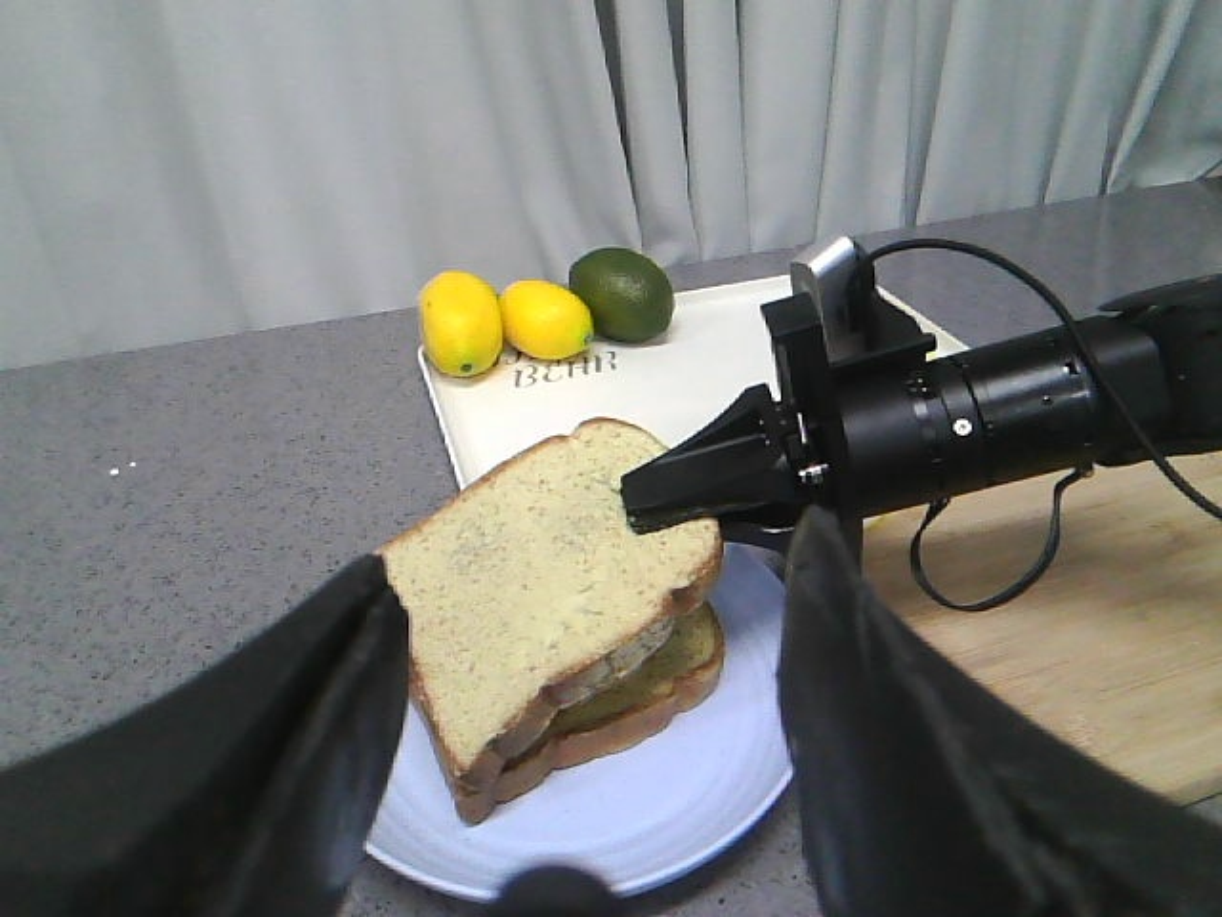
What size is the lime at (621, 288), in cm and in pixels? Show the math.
Actual size ≈ 7.9 cm
Edges: (598, 249), (651, 337)
Size in the image = √((651 − 598)² + (337 − 249)²) = 103 px
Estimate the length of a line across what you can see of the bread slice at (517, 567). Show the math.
Actual size ≈ 10.4 cm
Edges: (464, 491), (602, 688)
Size in the image = √((602 − 464)² + (688 − 491)²) = 241 px
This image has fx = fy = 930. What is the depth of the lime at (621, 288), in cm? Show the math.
Depth = focal length × actual size / size in the image = 930 × 7.9 / 103 = 71.3 cm
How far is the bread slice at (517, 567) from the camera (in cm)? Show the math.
Depth = focal length × actual size / size in the image = 930 × 10.4 / 241 = 40.1 cm
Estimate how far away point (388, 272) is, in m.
0.784
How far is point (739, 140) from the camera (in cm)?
82.9
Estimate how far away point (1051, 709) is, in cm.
39.5
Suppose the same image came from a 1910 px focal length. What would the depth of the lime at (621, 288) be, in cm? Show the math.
Depth = focal length × actual size / size in the image = 1910 × 7.9 / 103 = 146.5 cm
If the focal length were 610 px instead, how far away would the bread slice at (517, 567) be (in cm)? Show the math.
Depth = focal length × actual size / size in the image = 610 × 10.4 / 241 = 26.3 cm
